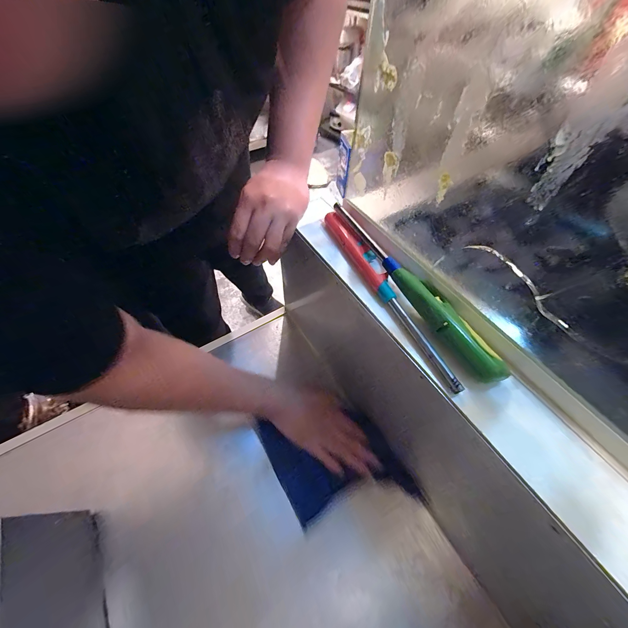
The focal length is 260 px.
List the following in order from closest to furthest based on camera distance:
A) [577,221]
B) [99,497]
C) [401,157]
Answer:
1. [577,221]
2. [401,157]
3. [99,497]

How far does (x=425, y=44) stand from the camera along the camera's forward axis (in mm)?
205

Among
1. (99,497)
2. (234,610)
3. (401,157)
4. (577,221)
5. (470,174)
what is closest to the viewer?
(577,221)

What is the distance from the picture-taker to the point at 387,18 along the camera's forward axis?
0.219 meters

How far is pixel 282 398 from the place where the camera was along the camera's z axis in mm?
488

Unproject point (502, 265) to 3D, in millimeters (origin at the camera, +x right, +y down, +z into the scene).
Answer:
(162, -42, 227)

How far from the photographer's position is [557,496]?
201 millimetres

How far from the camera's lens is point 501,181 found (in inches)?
7.95

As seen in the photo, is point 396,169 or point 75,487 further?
point 75,487

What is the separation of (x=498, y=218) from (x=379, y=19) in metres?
0.198

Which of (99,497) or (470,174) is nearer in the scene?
(470,174)

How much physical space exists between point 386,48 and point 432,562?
1.981 feet

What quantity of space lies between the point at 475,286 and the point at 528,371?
91mm

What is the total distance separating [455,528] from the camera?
14.55 inches

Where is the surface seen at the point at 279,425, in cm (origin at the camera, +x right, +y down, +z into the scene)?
(-5.9, 19.0, 44.8)

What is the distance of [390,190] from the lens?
0.295 m

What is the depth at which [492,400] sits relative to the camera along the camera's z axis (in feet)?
0.788

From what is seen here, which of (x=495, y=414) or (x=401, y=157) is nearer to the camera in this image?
(x=495, y=414)

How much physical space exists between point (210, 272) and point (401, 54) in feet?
1.966

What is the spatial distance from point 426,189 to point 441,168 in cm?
2.3

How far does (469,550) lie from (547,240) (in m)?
0.411

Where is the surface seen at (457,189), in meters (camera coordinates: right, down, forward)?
(0.127, -0.110, 0.233)

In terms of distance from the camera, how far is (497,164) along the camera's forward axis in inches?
7.89
